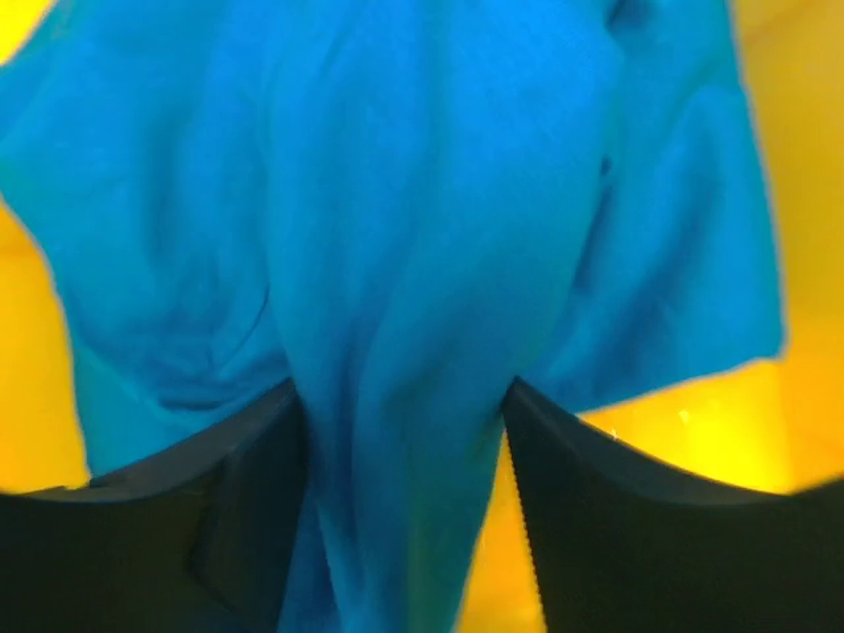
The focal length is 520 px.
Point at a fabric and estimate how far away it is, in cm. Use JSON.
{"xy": [400, 205], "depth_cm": 11.3}
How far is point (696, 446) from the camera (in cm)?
17.5
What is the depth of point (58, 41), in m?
0.12
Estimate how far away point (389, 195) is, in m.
0.11
